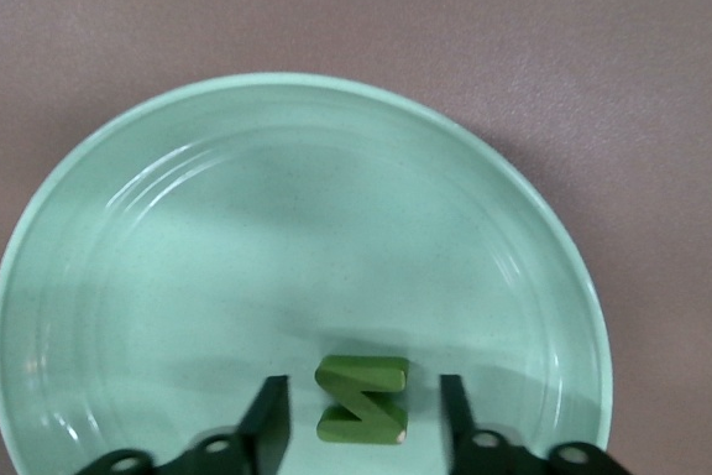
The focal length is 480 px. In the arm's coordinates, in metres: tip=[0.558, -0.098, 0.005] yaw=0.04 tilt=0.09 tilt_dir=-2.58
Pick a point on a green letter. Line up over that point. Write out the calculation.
Green letter: at (357, 382)
Where the gripper would land: (363, 398)
Offset right in the picture ≈ -0.001 m
Offset up in the picture ≈ 0.007 m
Picture right, in the arm's axes = (cos(yaw), sin(yaw)) = (cos(0.04), sin(0.04)) = (0.999, 0.040)
Picture up, in the arm's axes = (-sin(yaw), cos(yaw)) = (-0.040, 0.999)
Move = offset right · picture right + offset up · picture up = -0.001 · (0.999, 0.040) + 0.007 · (-0.040, 0.999) = (-0.001, 0.007) m
Goal = tip + move = (0.558, -0.098) + (-0.001, 0.007) = (0.557, -0.091) m
Length of the move = √((-0.001)² + 0.007²) = 0.007 m
Lined up already (within 0.02 m)? 0.007 < 0.02, so yes
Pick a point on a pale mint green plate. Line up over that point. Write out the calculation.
Pale mint green plate: at (256, 225)
Where the gripper would land: (363, 398)
Offset right in the picture ≈ -0.035 m
Offset up in the picture ≈ 0.059 m
Picture right, in the arm's axes = (cos(yaw), sin(yaw)) = (cos(0.04), sin(0.04)) = (0.999, 0.040)
Picture up, in the arm's axes = (-sin(yaw), cos(yaw)) = (-0.040, 0.999)
Move = offset right · picture right + offset up · picture up = -0.035 · (0.999, 0.040) + 0.059 · (-0.040, 0.999) = (-0.037, 0.058) m
Goal = tip + move = (0.558, -0.098) + (-0.037, 0.058) = (0.521, -0.040) m
Length of the move = √((-0.037)² + 0.058²) = 0.069 m
Lined up already (within 0.02 m)? 0.069 ≥ 0.02, so no
